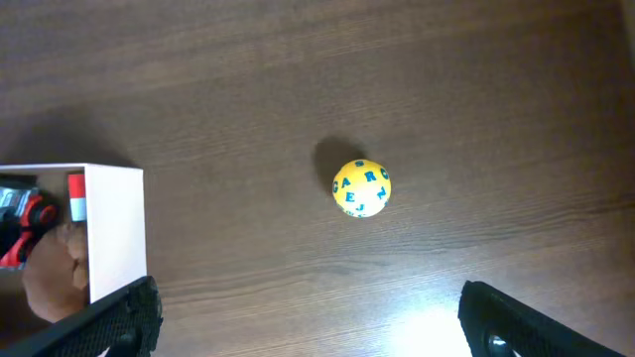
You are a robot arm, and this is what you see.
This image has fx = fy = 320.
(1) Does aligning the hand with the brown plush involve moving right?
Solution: no
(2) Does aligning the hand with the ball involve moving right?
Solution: yes
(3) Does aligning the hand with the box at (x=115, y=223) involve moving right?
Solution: no
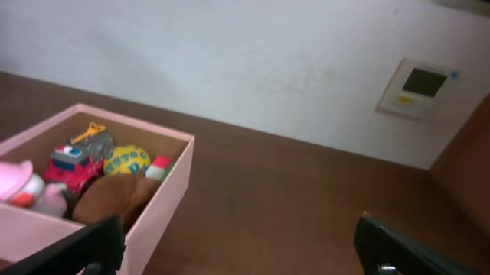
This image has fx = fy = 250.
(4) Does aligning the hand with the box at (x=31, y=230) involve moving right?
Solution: no
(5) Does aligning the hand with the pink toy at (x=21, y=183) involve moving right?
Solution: no
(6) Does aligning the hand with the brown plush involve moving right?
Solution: no
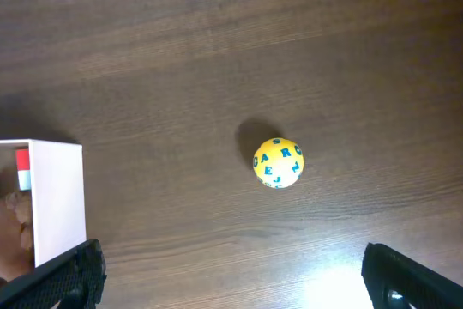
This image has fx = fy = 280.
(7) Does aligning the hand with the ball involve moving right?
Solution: yes
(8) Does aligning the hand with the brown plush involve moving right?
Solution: no
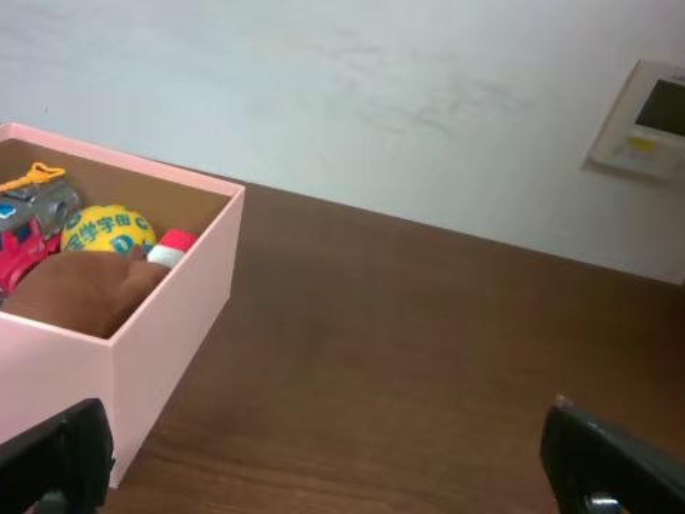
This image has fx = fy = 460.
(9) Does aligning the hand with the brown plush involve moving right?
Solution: no
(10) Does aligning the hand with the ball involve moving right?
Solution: no
